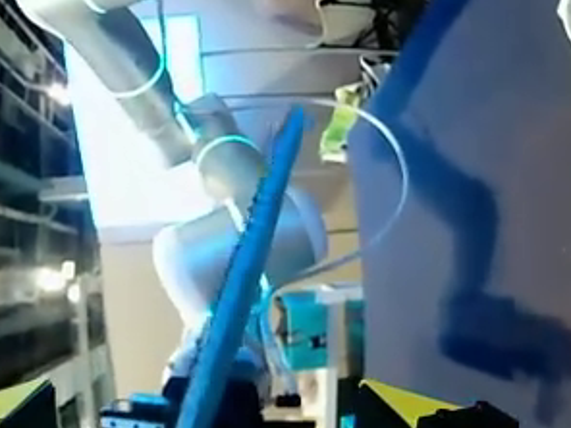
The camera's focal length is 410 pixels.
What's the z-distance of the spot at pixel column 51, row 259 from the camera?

Approx. 5.58 m.

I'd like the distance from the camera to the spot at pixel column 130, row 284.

Approx. 2.26 m.

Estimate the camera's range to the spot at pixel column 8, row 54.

Approx. 4.62 m.

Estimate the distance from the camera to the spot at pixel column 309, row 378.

Approx. 1.85 m.

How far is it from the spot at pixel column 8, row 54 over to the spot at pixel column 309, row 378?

Approx. 5.86 m.

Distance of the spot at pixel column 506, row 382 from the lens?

Approx. 0.42 m.

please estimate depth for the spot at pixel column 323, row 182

Approx. 2.32 m.

